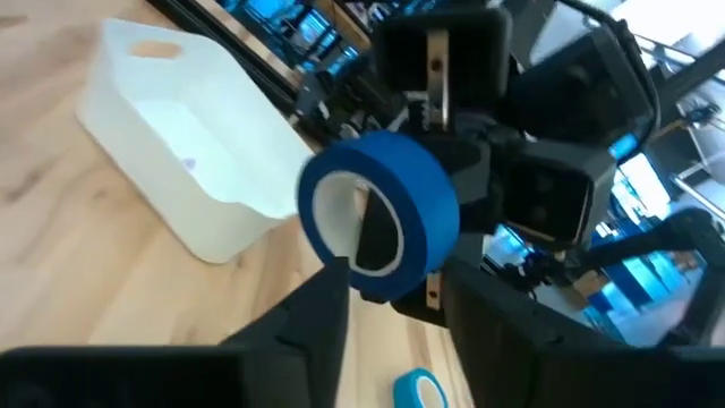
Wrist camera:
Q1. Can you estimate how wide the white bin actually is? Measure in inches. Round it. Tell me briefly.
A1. Roughly 7in.

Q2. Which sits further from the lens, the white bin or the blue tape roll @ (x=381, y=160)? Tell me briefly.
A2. the white bin

